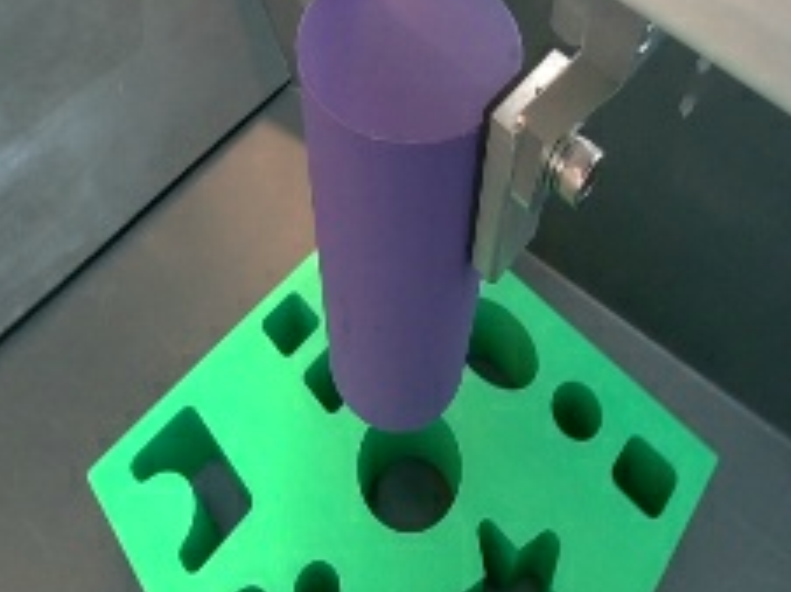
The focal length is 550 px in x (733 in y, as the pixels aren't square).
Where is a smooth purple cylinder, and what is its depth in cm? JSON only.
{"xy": [400, 61], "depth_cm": 11.6}
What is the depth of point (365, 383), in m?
0.17
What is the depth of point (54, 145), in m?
0.40
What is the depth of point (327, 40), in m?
0.12
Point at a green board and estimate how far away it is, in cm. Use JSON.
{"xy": [288, 551], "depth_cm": 25.8}
